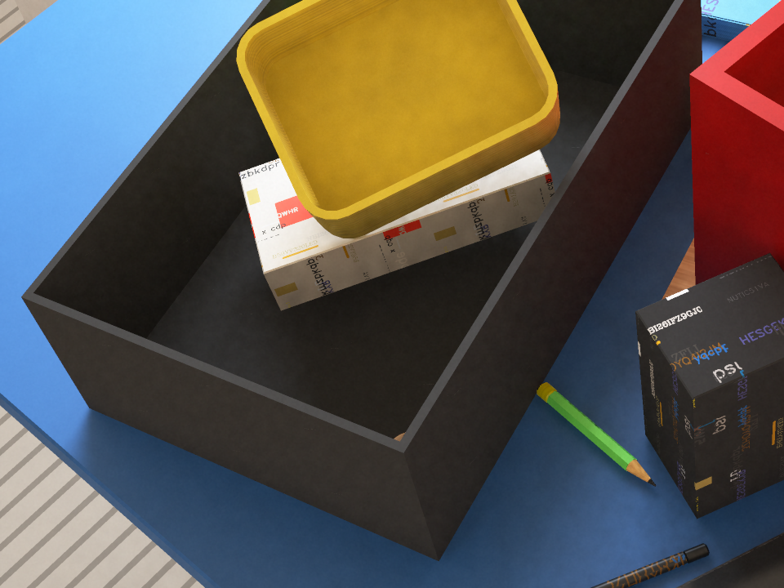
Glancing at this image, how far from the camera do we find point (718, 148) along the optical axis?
0.780 metres

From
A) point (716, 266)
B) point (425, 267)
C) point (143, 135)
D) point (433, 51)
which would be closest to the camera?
point (716, 266)

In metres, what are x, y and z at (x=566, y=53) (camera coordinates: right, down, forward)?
(0.122, -0.169, 1.061)

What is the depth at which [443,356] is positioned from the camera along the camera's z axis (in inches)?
37.29

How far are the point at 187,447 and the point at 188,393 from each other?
0.084 meters

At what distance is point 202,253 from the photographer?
1.025 metres

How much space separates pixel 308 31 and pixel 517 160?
14.8 centimetres

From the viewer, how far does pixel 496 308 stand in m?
0.821

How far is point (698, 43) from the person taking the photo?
0.986 metres

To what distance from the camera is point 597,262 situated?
946 mm

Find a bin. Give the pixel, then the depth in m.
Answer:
(396, 100), 0.921 m

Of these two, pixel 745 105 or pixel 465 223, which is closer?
pixel 745 105

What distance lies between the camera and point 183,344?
98.9 cm

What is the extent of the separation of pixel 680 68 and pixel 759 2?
13.1 centimetres

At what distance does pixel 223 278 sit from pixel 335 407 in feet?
0.451

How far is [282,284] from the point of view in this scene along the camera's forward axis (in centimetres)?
92.6

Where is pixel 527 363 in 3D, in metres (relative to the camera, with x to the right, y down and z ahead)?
(0.080, 0.041, 0.891)

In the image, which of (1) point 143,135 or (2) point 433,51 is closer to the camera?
(2) point 433,51
